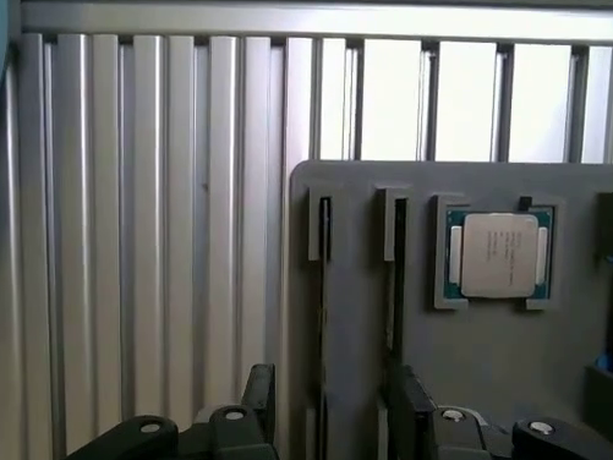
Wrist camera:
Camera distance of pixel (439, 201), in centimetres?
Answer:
24.3
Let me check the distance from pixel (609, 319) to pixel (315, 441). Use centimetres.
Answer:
17.0
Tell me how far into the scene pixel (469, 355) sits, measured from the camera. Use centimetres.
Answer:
25.7
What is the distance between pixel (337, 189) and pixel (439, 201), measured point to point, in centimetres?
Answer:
5.4
